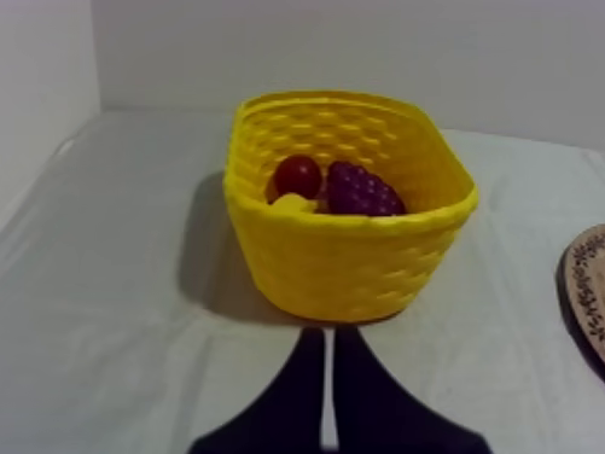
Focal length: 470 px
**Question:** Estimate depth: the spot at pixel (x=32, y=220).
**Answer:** I'd say 467 millimetres.

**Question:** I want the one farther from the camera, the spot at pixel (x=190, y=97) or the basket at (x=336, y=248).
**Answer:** The spot at pixel (x=190, y=97) sits farther back.

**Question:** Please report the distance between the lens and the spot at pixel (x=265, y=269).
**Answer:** I'd estimate 345 millimetres.

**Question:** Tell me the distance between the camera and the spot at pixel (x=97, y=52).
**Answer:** Maybe 665 millimetres.

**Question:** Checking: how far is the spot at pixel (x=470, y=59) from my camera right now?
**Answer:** Somewhere near 644 millimetres.

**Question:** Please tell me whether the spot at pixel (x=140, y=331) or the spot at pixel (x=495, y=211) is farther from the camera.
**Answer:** The spot at pixel (x=495, y=211) is more distant.

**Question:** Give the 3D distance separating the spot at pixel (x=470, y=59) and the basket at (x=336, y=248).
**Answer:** About 491 millimetres apart.

